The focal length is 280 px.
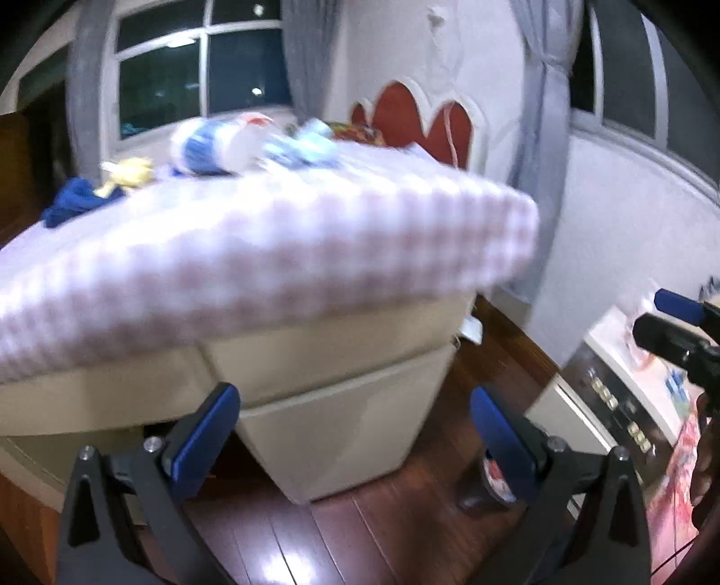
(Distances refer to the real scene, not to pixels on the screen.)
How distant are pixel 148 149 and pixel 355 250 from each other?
2.506 metres

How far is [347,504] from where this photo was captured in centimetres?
61.1

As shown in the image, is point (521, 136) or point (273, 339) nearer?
point (273, 339)

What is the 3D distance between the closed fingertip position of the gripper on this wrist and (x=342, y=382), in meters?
0.161

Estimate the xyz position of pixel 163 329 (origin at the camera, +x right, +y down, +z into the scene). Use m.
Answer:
(-0.119, 0.015, 0.144)

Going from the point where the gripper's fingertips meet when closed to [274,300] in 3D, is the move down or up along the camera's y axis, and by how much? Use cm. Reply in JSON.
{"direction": "up", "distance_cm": 3.8}

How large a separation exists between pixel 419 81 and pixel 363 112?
668mm

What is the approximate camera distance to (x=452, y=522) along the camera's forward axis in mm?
550

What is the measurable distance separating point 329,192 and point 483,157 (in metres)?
1.165

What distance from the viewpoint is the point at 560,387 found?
565mm

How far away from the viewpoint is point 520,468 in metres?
0.062

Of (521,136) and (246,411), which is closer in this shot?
(246,411)

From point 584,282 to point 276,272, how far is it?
3.452 feet

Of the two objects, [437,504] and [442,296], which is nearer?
[442,296]

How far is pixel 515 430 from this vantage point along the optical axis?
0.071 metres

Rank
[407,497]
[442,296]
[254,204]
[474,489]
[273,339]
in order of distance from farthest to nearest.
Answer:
[407,497] > [474,489] > [442,296] > [273,339] > [254,204]

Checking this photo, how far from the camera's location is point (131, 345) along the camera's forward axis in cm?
13.8

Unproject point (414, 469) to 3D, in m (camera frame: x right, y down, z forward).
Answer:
(0.184, 0.488, 0.697)

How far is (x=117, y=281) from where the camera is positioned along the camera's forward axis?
0.382 feet

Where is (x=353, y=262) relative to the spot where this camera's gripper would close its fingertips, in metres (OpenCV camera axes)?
(0.001, -0.063, 0.048)

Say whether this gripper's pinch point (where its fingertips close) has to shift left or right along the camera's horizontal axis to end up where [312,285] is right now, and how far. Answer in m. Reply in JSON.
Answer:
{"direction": "left", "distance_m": 0.025}

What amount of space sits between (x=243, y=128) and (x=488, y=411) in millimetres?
284

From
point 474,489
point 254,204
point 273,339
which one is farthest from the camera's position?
point 474,489

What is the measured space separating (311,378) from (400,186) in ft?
0.610

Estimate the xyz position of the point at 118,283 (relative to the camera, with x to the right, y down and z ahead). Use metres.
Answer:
(-0.136, -0.012, 0.117)

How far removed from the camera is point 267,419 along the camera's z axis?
26.4 centimetres

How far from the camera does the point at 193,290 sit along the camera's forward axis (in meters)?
0.142
